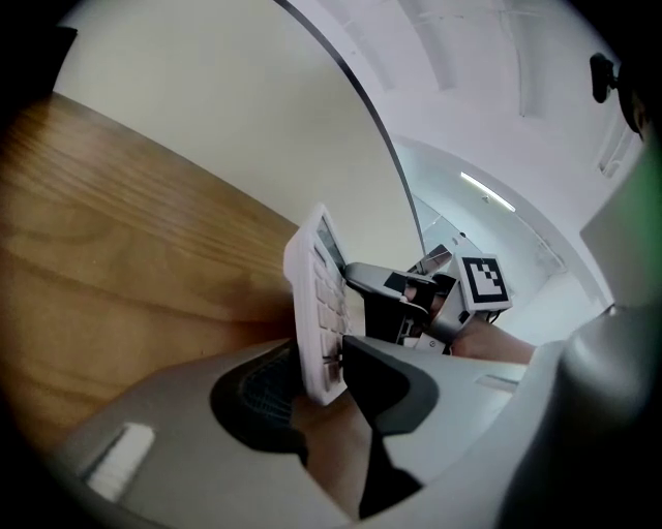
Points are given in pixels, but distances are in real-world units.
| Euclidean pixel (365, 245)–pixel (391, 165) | 0.24 m |
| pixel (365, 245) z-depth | 0.47 m |
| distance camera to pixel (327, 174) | 0.27 m |
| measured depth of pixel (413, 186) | 3.30 m |
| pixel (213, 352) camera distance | 0.07 m |
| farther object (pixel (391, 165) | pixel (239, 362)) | pixel (391, 165) |
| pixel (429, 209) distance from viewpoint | 3.16 m |
